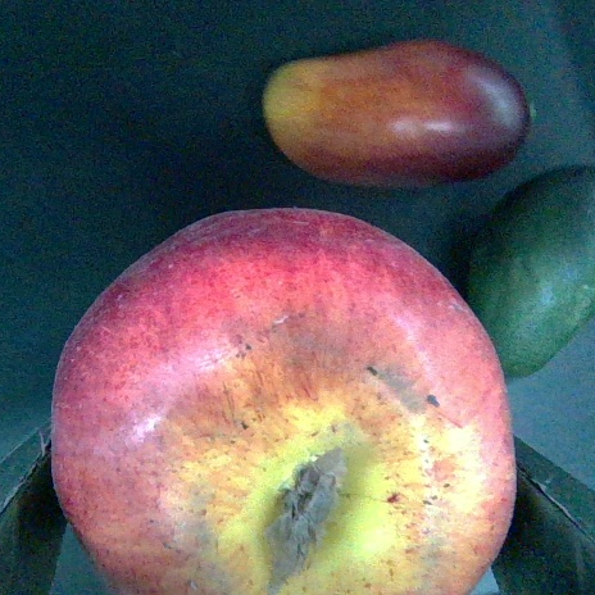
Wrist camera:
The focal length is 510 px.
A stop to keep the elongated red-and-yellow fruit at column 400, row 112 from being shoved away by the gripper should go on which side of the elongated red-and-yellow fruit at column 400, row 112, left or right, in the camera's view?
a. left
b. right
b.
If this photo were rotated a full 360 degrees, would the red apple end up to the right or left of the dark green fruit at column 548, row 262?
a. left
b. right
a.
If the dark green fruit at column 548, row 262 were pushed sideways until it fit snugly against the elongated red-and-yellow fruit at column 400, row 112, which way would it travel in the photo, left or right?
a. right
b. left
b.
